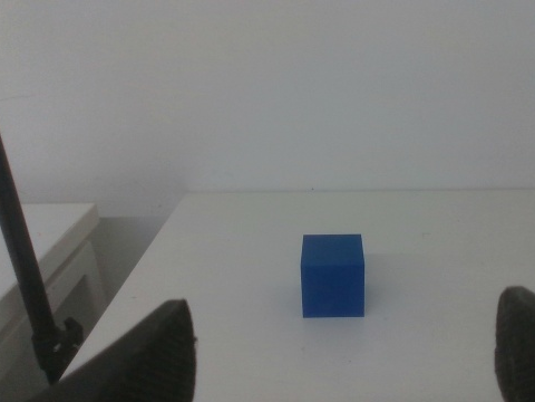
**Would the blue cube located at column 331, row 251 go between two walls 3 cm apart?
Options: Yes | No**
No

